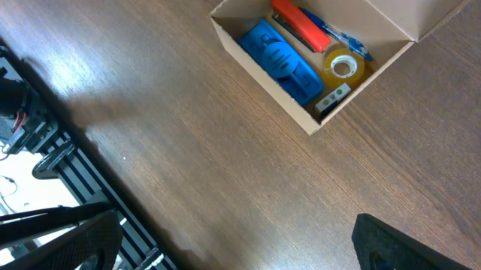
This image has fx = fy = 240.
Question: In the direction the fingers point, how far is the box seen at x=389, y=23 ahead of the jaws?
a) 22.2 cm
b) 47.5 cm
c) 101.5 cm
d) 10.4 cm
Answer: a)

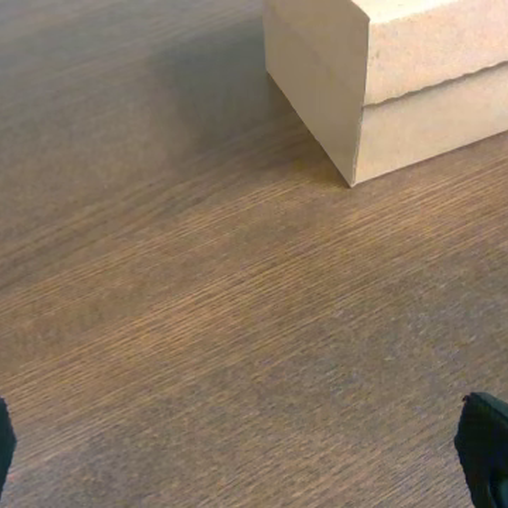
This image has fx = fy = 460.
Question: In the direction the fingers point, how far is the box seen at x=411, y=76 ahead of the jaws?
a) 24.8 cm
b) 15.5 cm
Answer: b)

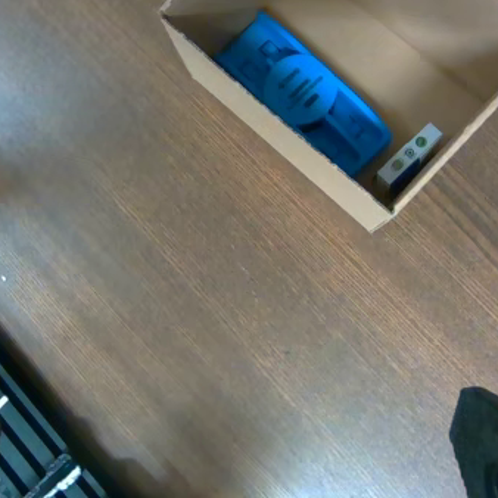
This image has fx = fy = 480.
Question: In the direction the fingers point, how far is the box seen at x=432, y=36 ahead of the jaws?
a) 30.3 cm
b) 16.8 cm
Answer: a)

